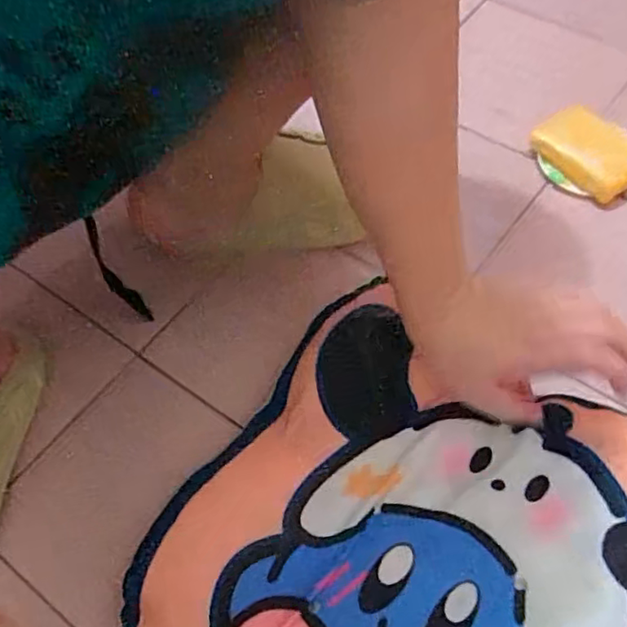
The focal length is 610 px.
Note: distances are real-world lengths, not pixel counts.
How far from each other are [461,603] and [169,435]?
28.7 centimetres

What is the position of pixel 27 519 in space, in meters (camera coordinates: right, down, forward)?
(-0.236, 0.171, 0.477)

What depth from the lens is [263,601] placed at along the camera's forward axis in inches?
16.41

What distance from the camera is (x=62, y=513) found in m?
0.49

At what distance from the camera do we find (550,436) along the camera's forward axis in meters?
0.44

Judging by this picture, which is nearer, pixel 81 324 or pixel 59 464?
pixel 59 464

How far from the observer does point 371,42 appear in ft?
1.22

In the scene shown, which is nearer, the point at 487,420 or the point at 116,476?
the point at 487,420

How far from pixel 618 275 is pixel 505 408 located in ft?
0.78

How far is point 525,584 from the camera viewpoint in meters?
0.40

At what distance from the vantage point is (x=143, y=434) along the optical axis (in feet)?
1.76

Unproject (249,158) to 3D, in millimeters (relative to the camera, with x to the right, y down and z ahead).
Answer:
(-55, -125, 561)

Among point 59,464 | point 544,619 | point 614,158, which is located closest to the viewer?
point 544,619

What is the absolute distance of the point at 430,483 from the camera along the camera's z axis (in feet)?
1.49

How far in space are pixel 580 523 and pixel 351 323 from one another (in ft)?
0.74

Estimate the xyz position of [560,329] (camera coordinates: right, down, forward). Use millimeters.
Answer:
(166, 15, 418)

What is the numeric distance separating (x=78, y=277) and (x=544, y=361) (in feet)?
1.34

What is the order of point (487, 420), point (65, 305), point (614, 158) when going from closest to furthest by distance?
point (487, 420) → point (65, 305) → point (614, 158)

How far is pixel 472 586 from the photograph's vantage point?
16.01 inches

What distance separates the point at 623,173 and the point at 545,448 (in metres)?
0.32

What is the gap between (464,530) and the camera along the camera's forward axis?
0.43m

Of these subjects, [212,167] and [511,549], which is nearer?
[511,549]

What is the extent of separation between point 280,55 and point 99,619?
0.41 metres
